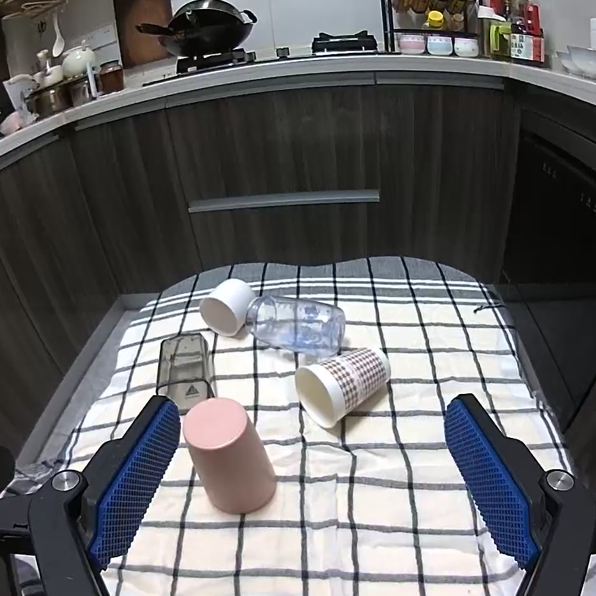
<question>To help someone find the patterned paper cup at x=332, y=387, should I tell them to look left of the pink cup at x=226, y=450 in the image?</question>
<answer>no</answer>
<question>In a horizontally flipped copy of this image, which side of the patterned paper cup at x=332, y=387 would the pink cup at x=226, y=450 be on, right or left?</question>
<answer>right</answer>
